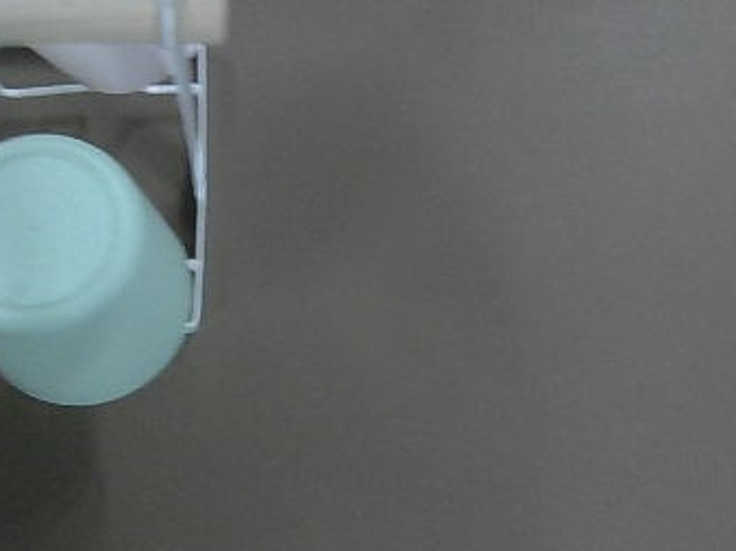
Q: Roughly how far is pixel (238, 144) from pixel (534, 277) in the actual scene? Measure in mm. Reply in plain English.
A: Close to 143 mm.
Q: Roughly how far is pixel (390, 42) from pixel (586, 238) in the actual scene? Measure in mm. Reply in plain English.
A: Close to 125 mm.
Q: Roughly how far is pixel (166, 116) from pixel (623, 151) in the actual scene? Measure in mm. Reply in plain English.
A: Close to 205 mm.
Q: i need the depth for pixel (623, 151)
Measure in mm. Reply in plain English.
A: Roughly 468 mm.
